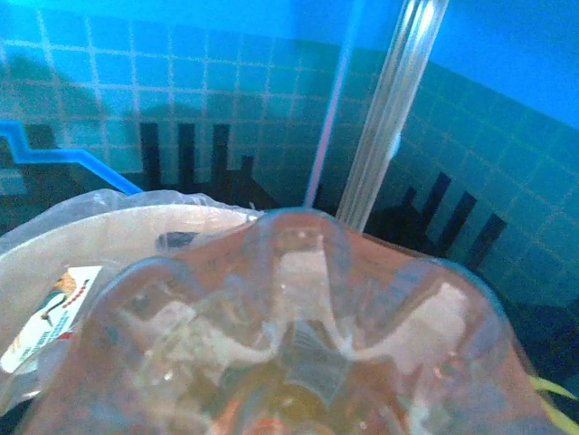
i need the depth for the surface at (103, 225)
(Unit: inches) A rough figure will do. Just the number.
10
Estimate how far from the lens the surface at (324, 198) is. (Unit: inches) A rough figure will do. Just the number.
23
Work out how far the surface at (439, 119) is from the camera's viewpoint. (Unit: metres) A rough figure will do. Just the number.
0.43
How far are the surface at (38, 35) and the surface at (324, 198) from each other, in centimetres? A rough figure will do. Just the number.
41
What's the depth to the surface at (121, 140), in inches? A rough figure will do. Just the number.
16
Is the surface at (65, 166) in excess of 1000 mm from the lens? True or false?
false
